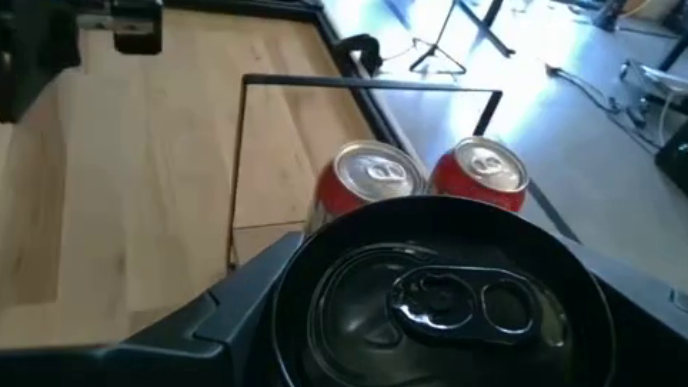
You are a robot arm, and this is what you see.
> the camera and the point at [648, 96] less than 7 meters apart? Yes or no?
yes
> Now find how far the point at [648, 96] is from the point at [543, 42]. [m]
0.90
> depth from camera for the point at [394, 273]
[m]
0.09
> Find the distance between the point at [523, 117] and the camera. [m]
2.59
> If you measured from the camera, how much farther would the point at [543, 42] be than the point at [654, 234], in m?
1.43
